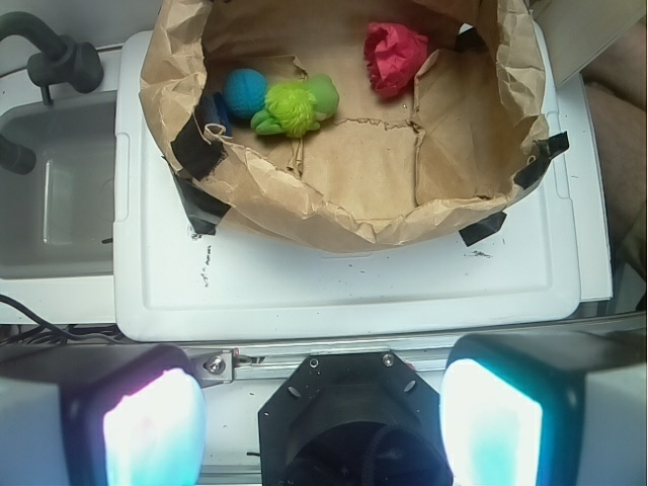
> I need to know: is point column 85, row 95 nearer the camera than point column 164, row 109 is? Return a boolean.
False
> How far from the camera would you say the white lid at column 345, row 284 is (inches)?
11.4
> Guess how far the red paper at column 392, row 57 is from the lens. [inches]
10.3
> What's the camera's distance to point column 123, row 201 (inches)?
11.7
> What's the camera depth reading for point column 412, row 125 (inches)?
11.6
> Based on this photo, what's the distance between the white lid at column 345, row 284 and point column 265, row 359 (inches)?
3.7
